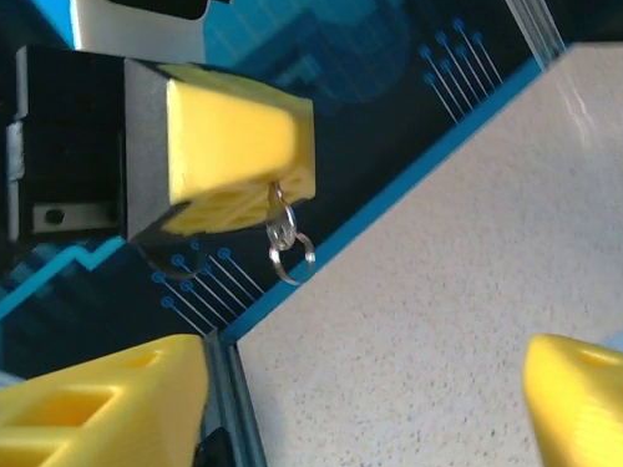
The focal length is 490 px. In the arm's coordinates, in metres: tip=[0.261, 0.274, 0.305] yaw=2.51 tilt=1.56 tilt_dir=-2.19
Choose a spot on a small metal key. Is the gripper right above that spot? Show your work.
Small metal key: pixel (279, 227)
Where the gripper would land: below the image
Gap right in the image: about -0.024 m
Gap up in the image: about 0.055 m
Image right, in the arm's axes = (cos(yaw), sin(yaw)) = (cos(2.51), sin(2.51)) = (-0.807, 0.590)
Image up, in the arm's axes = (-sin(yaw), cos(yaw)) = (-0.590, -0.807)
Move = gap right * image right + gap up * image up = -0.024 * (-0.807, 0.590) + 0.055 * (-0.590, -0.807) = (-0.013, -0.059) m
New position = tip + move = (0.261, 0.274) + (-0.013, -0.059) = (0.248, 0.215) m
Length of the move = sqrt((-0.013)^2 + (-0.059)^2) = 0.060 m
Lined up (within 0.02 m)? 0.060 >= 0.02, so no
